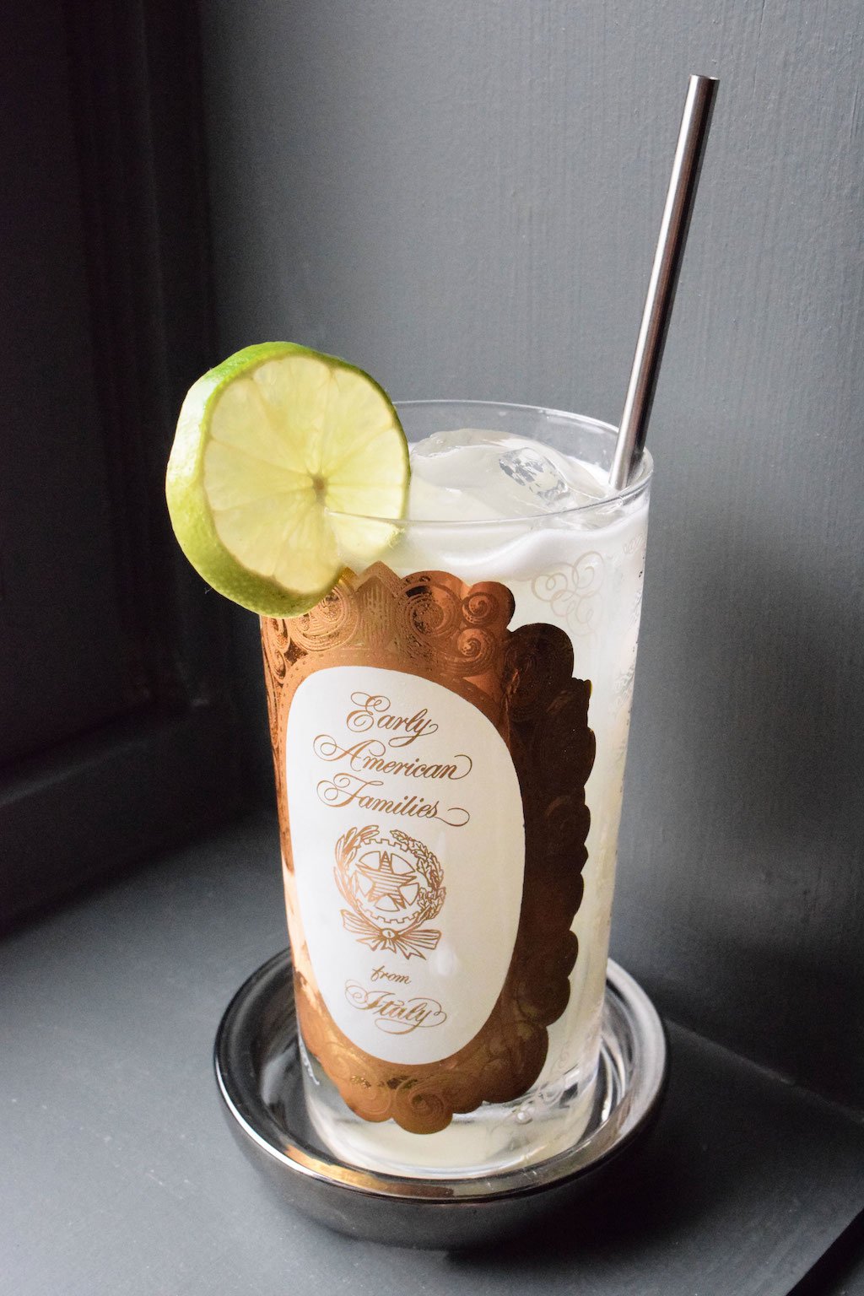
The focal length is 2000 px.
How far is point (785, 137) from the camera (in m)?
0.395
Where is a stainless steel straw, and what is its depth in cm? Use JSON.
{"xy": [663, 275], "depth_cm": 37.6}
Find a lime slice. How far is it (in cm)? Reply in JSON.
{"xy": [285, 474], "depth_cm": 36.8}
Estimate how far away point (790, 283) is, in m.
0.401
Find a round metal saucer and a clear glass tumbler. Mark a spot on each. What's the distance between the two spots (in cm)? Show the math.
Round metal saucer: at (423, 1201), depth ≈ 39.0 cm
Clear glass tumbler: at (459, 815), depth ≈ 38.4 cm
Gap across the image ≈ 7.6 cm
Depth gap = 39.0 − 38.4 = 0.6 cm
Distance = √(gap across the image² + depth gap²) = √(7.6² + 0.6²) = 7.6 cm
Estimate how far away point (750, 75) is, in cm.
39.7
